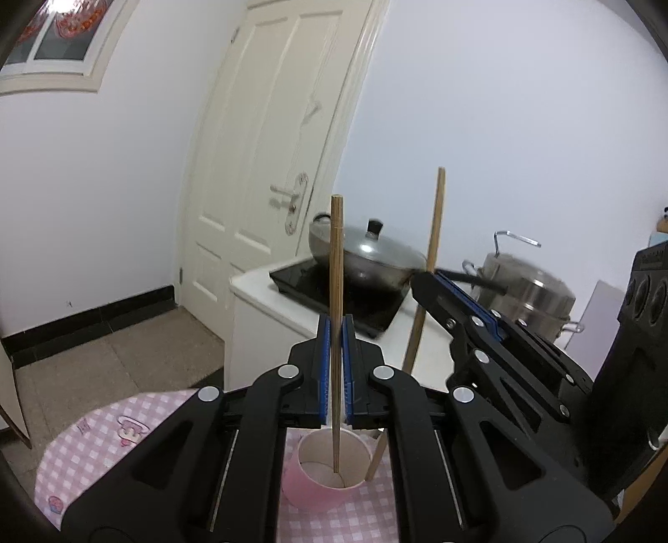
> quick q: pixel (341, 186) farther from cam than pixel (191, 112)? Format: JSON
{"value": false}
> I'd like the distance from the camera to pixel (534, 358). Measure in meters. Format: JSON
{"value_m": 0.102}
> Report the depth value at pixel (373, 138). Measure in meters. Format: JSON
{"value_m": 0.844}
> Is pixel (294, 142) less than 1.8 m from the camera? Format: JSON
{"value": true}
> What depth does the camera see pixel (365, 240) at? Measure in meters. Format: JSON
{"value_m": 0.652}
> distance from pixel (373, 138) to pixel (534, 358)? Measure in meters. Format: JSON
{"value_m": 0.882}
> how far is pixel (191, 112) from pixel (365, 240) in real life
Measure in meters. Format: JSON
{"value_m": 1.322}
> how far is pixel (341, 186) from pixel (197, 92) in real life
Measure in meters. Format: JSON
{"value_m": 1.106}
